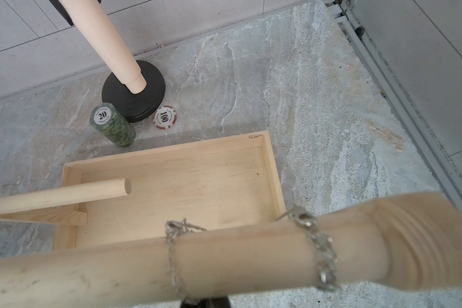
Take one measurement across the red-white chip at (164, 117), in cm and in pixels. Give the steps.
Actual size ≈ 4.1 cm
Edges: (157, 126), (173, 107)
Apparent size = √((173 - 157)² + (126 - 107)²) = 25 px
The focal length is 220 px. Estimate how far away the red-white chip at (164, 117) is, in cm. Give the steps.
Depth = focal length · actual size / apparent size = 220 · 4.1 / 25 = 36.1 cm
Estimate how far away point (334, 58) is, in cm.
36.2
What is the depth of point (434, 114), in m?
0.330
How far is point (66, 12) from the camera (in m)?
0.215
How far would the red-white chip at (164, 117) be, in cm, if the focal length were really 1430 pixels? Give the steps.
Depth = focal length · actual size / apparent size = 1430 · 4.1 / 25 = 234.5 cm
